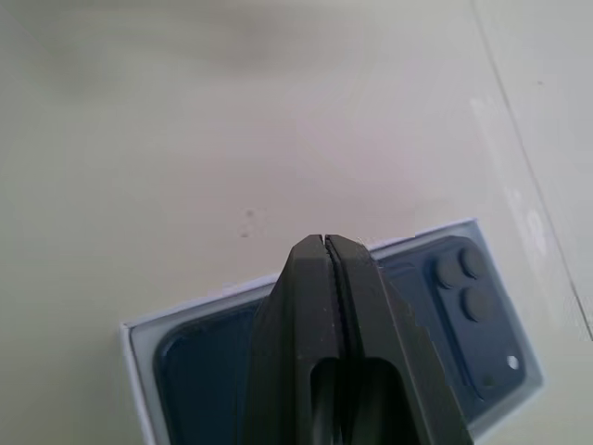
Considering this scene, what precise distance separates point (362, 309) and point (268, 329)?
17mm

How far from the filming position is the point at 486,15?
319mm

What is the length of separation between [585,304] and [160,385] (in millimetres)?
294

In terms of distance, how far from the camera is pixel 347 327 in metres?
0.064

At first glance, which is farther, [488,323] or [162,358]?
[488,323]

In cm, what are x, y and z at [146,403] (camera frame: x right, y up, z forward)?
(-4.1, -5.1, 10.2)

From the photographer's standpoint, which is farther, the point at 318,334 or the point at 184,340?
the point at 184,340

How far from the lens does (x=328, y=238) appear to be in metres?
0.094

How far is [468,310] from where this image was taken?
15.4 cm

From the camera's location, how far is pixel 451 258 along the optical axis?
162mm

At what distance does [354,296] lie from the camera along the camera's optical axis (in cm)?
6.8

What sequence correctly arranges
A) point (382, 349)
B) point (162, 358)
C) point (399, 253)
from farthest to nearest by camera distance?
point (399, 253)
point (162, 358)
point (382, 349)

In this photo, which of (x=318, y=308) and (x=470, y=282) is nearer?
(x=318, y=308)

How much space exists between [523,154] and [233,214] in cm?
24.4

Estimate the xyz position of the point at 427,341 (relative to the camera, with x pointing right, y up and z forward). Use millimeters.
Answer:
(24, -22, 66)

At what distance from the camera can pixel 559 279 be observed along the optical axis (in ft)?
0.840

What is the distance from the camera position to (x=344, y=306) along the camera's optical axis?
68 mm

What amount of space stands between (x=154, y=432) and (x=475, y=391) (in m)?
0.122

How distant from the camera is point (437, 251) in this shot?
0.162 metres

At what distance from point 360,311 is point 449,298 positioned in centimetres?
10.6

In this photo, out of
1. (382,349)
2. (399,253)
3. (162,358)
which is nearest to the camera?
(382,349)

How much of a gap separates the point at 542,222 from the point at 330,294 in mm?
268

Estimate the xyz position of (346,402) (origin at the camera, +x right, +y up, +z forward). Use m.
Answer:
(0.010, -0.032, 0.064)
